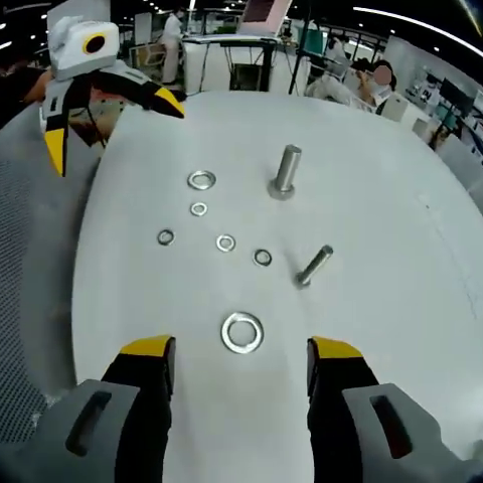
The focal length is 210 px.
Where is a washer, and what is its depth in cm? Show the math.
Pixel: (246, 317)
Edges: (221, 333), (263, 333)
Size in the image = 263 - 221 = 42 px
Physical size ≈ 3.4 cm
Depth = focal length * physical size / size in the image = 210 * 3.4 / 42 = 17.0 cm
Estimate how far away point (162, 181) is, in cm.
25.4
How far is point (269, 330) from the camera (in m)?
0.169
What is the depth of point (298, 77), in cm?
158.4
